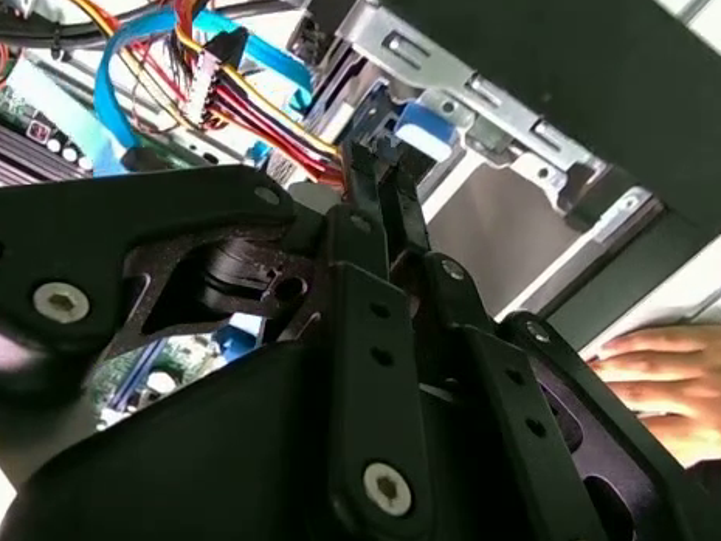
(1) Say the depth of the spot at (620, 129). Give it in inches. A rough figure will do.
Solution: roughly 6 inches
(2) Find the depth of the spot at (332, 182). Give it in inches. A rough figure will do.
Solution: roughly 7 inches
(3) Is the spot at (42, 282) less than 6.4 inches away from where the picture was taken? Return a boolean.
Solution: true
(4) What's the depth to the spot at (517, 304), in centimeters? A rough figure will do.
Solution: roughly 21 centimeters
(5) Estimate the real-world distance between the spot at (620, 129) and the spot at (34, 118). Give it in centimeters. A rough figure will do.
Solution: roughly 30 centimeters
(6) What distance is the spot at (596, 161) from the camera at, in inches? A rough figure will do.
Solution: roughly 7 inches
